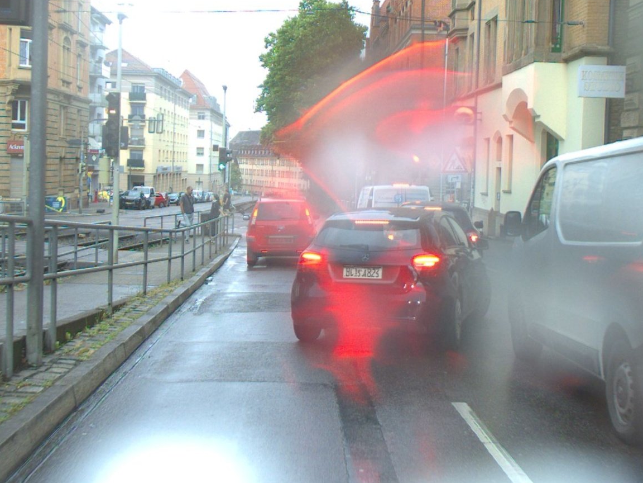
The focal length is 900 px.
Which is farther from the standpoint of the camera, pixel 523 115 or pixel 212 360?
pixel 523 115

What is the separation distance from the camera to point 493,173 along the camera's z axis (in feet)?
104

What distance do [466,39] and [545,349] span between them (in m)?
29.7

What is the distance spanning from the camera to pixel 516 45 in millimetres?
25008

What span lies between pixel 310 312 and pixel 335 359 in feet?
2.42

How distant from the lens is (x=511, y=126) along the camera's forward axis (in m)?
26.2

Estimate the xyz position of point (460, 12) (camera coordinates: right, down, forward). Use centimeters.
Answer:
(573, -898, 3702)

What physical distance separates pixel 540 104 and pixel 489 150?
10082 mm

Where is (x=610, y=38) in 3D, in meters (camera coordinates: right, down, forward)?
(6.90, -4.61, 21.54)

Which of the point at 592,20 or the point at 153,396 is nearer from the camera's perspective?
the point at 153,396

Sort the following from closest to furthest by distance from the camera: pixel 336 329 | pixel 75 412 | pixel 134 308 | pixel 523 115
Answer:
pixel 75 412 → pixel 336 329 → pixel 134 308 → pixel 523 115

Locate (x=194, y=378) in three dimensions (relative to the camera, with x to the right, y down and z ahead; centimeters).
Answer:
(-110, 113, 781)

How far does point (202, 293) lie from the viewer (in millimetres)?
14574

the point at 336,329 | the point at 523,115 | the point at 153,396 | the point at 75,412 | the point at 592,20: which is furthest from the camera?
the point at 523,115

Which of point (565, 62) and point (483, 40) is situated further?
point (483, 40)

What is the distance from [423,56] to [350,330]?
51913mm

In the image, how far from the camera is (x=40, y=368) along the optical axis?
269 inches

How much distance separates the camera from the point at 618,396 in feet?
20.6

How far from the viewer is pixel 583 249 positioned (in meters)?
6.95

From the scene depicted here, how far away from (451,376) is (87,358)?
314 centimetres

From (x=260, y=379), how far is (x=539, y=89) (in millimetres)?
16970

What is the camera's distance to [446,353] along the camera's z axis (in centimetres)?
917

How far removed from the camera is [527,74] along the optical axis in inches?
926
